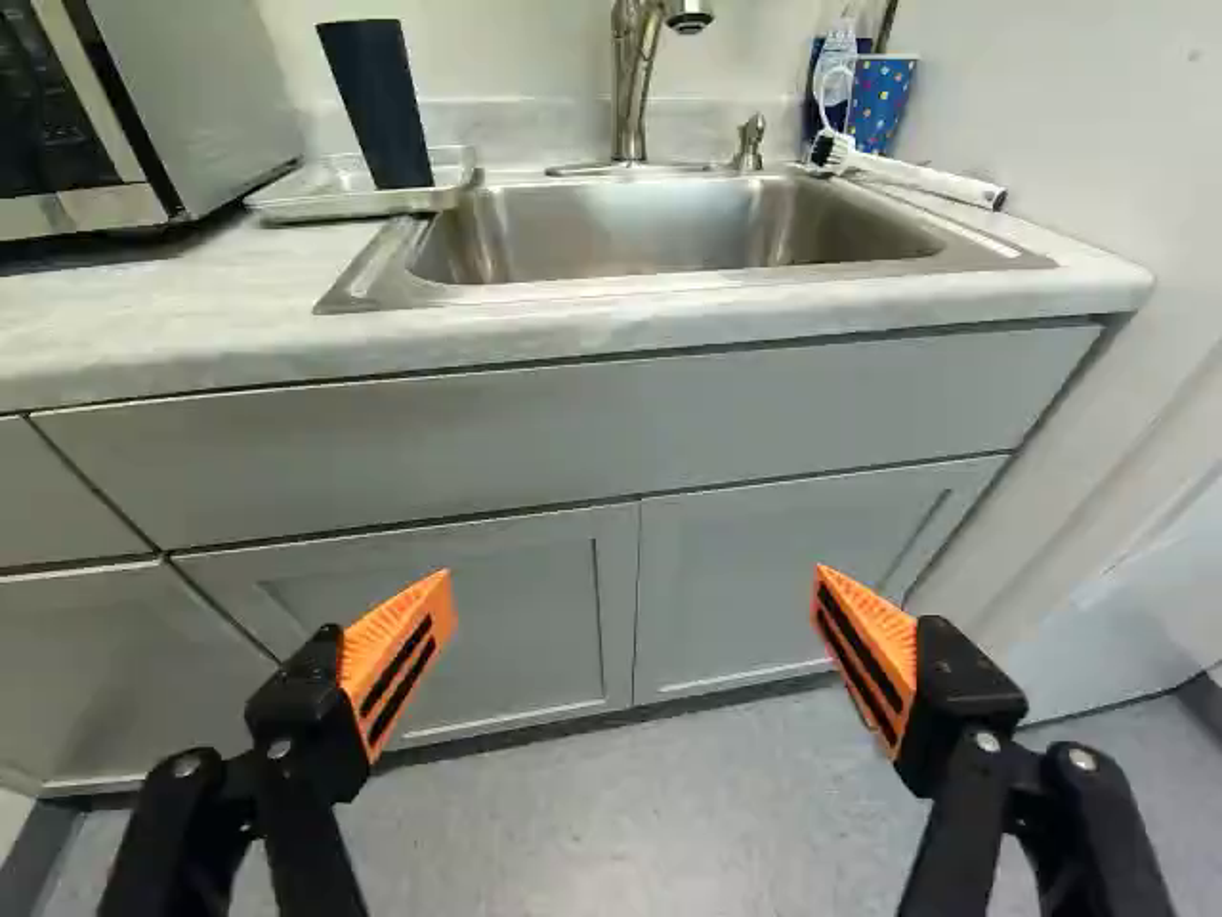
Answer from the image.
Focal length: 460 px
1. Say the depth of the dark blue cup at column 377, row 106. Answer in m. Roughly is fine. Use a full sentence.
The z-distance from the camera to the dark blue cup at column 377, row 106 is 0.51 m.
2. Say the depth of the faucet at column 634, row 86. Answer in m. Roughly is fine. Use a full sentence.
The z-distance from the camera to the faucet at column 634, row 86 is 0.62 m.
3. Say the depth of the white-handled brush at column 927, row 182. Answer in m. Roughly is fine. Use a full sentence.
The z-distance from the camera to the white-handled brush at column 927, row 182 is 0.61 m.
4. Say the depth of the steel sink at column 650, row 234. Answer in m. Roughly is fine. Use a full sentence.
The z-distance from the camera to the steel sink at column 650, row 234 is 0.74 m.
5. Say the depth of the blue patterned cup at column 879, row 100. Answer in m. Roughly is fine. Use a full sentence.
The z-distance from the camera to the blue patterned cup at column 879, row 100 is 0.65 m.
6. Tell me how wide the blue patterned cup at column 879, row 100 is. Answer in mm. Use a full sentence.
Side to side, the width of the blue patterned cup at column 879, row 100 is about 79 mm.
